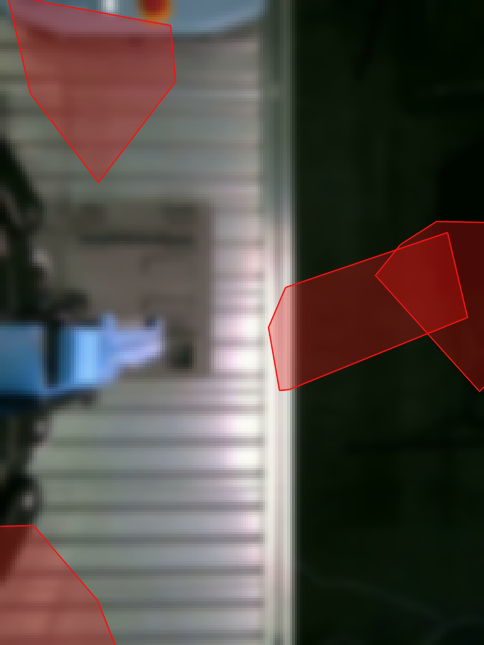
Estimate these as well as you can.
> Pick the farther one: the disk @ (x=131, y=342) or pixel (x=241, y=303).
pixel (x=241, y=303)
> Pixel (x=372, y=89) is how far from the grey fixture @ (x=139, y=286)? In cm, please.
123.2 centimeters
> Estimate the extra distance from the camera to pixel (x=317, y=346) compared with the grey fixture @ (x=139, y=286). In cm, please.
83.7 centimeters
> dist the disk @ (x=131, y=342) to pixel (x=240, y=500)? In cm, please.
35.7 centimeters
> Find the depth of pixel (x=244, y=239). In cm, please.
48.0 centimeters
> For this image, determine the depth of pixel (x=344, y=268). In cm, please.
130.3 centimeters
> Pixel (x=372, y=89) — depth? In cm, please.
129.7 centimeters
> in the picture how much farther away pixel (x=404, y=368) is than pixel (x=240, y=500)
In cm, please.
82.0 centimeters
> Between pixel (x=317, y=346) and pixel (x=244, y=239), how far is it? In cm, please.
88.2 centimeters
